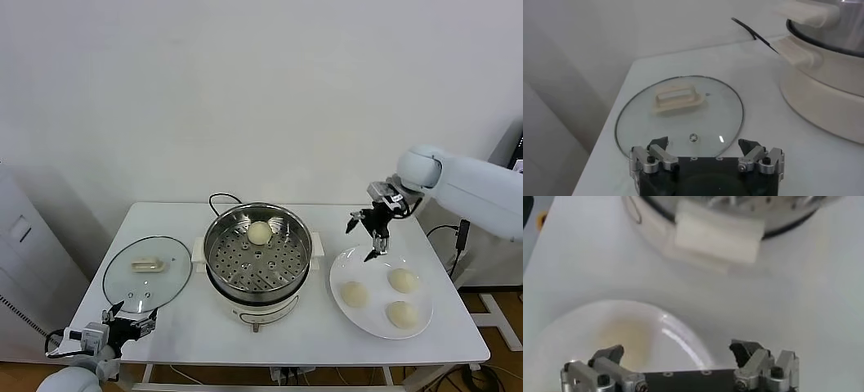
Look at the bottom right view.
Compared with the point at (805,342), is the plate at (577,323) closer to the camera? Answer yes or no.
yes
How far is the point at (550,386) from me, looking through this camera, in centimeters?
36.5 cm
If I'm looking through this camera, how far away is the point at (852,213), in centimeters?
53.7 cm
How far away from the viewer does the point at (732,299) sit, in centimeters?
46.2 cm
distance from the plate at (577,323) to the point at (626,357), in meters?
0.089 m
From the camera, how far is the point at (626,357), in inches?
15.6 in
